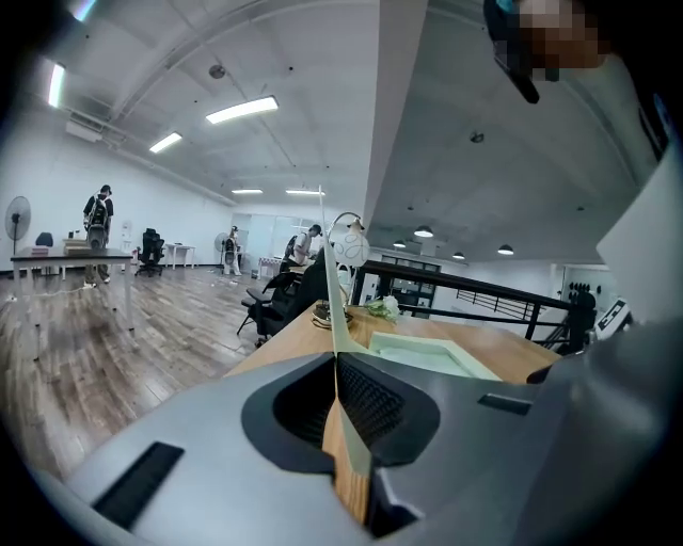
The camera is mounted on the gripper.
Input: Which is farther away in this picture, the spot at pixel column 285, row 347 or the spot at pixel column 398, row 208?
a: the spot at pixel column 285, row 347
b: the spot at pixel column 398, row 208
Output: b: the spot at pixel column 398, row 208
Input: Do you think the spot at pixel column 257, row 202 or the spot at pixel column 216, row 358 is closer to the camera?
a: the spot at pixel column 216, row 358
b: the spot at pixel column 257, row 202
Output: a: the spot at pixel column 216, row 358
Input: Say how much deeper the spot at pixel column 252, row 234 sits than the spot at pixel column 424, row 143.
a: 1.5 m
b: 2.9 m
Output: b: 2.9 m
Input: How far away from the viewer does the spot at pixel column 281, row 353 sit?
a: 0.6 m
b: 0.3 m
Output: b: 0.3 m
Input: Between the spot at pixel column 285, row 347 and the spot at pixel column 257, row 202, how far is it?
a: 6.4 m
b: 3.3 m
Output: a: 6.4 m
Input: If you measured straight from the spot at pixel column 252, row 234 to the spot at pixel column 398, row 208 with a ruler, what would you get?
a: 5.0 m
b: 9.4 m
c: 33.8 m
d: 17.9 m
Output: a: 5.0 m
